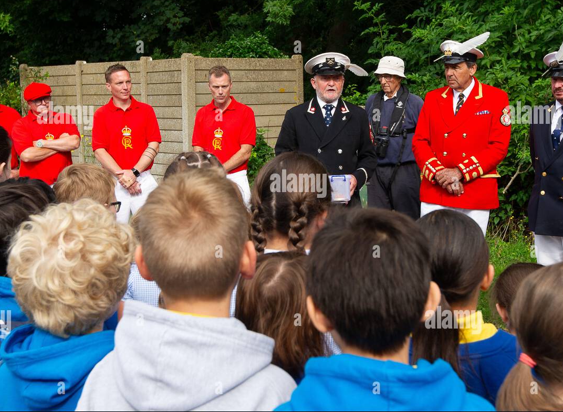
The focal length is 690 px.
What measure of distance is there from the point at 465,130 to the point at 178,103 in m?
6.51

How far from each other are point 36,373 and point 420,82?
7.73 m

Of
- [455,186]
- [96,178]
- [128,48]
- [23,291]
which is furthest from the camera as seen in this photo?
[128,48]

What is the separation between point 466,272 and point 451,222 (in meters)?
0.18

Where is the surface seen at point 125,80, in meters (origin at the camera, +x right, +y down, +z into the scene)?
(-1.49, -1.20, 6.63)

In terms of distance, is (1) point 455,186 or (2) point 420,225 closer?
(2) point 420,225

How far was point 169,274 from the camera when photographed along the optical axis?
1.85 m

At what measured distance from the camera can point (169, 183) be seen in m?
2.00

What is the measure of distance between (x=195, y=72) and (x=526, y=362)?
947cm

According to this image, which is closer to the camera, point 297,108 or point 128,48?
point 297,108

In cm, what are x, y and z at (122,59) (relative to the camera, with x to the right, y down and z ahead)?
(-413, -381, 1799)

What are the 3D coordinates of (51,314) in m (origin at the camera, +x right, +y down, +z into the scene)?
(-0.68, 0.32, 2.06)

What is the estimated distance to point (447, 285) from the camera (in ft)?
7.88

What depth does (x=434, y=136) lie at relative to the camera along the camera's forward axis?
559cm

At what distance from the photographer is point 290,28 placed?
14.0 meters

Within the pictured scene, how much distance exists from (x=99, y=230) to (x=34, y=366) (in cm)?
44

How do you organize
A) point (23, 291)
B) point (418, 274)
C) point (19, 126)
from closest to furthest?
point (418, 274) → point (23, 291) → point (19, 126)

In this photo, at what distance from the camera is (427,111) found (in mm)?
5651

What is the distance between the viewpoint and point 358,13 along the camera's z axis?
12.7 m

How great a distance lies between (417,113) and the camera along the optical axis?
6.82m

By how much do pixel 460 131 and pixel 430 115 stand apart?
34 centimetres

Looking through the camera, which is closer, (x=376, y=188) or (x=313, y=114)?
(x=313, y=114)
